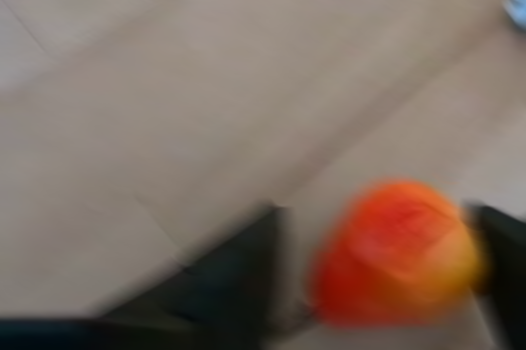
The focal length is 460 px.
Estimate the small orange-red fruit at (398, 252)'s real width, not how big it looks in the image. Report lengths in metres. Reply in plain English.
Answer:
0.032 m, roughly.
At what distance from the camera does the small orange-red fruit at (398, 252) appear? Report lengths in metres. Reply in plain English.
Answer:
Approximately 0.084 m.
